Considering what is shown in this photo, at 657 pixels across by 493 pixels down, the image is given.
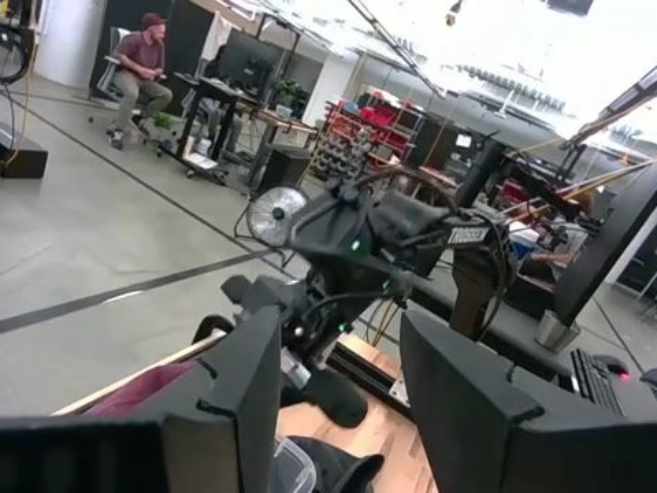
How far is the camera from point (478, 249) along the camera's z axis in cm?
64.5

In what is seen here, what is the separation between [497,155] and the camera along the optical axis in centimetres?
112.1

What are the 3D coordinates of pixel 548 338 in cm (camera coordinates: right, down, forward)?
(54.2, 22.9, 111.8)

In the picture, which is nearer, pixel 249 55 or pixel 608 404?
pixel 608 404

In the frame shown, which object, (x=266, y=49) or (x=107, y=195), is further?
(x=266, y=49)

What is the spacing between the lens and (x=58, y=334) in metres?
1.915

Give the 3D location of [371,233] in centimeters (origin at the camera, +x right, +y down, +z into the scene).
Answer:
(3.9, -1.2, 41.4)

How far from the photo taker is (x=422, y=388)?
0.092 metres

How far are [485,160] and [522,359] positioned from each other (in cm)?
49.3

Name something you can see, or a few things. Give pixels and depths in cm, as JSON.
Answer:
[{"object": "seated person", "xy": [138, 62], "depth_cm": 467.5}, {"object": "round fan", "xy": [274, 212], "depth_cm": 360.3}]

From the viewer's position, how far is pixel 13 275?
2.149 m

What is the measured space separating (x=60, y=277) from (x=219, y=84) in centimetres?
302.9

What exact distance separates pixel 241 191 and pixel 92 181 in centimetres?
170.8

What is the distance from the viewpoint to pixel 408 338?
0.326 feet

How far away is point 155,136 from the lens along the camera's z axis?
5.030 m

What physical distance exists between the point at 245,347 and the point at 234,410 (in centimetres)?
2.3

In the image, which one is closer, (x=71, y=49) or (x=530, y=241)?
(x=530, y=241)

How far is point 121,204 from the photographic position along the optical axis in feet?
11.316
